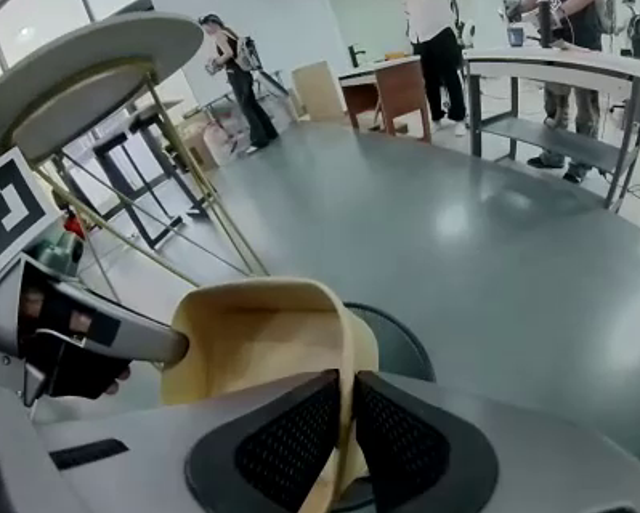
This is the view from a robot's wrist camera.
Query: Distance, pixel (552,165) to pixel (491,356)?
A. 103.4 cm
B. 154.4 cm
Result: B
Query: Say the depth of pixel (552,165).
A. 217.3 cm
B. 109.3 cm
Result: B
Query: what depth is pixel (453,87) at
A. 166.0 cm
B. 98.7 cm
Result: A
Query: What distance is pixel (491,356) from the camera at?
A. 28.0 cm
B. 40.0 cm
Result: B
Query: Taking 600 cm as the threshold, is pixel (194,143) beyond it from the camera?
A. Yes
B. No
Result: B
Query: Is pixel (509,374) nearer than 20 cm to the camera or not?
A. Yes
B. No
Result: B
